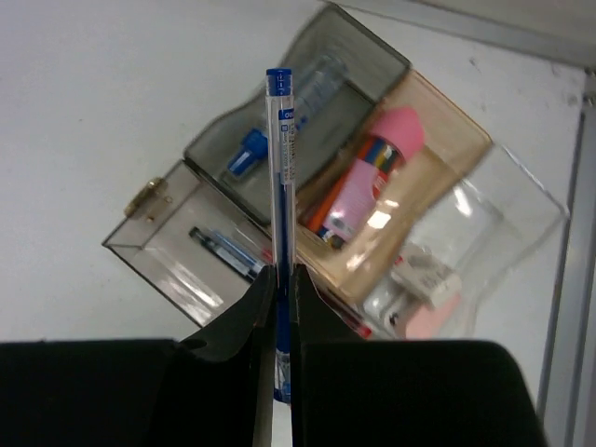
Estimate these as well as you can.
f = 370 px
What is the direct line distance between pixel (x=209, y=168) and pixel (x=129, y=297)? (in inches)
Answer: around 5.0 inches
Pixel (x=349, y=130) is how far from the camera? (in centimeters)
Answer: around 32.3 centimeters
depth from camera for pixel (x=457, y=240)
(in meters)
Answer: around 0.323 meters
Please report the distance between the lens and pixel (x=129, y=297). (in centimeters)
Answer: around 30.1 centimeters
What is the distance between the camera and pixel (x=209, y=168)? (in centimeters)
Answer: around 27.8 centimeters
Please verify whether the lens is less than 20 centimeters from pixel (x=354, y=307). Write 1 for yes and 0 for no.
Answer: 0
